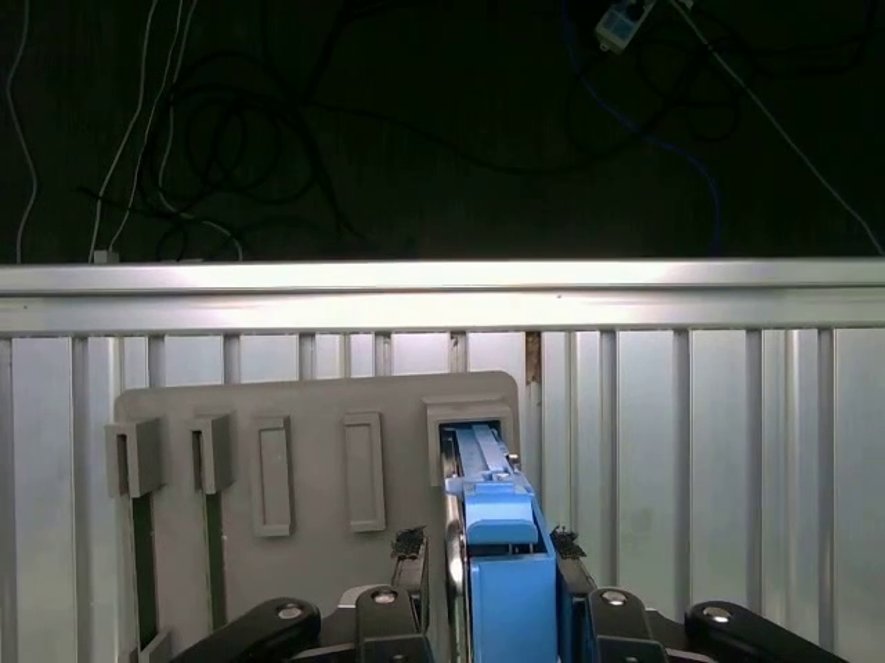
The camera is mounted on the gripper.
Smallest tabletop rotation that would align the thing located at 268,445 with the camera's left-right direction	88°
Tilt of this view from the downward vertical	1°
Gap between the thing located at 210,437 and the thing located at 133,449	2 cm
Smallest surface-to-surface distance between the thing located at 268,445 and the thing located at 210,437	1 cm
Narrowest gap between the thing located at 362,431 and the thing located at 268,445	3 cm
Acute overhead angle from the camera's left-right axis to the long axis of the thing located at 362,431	88°
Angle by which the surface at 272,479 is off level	3°
